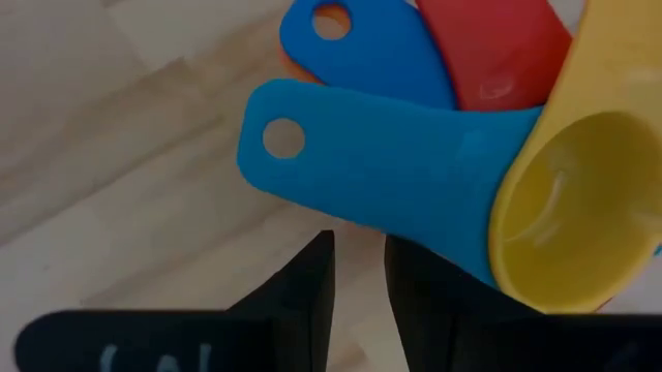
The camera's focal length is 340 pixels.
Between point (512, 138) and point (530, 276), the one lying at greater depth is point (530, 276).
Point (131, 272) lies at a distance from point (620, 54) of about 168 mm.
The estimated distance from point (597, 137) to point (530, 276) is 47 mm.
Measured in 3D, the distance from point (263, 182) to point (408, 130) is 37 mm.
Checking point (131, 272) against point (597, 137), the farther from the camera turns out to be point (131, 272).
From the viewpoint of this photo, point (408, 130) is 78 mm away.
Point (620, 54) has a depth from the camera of 83 mm.
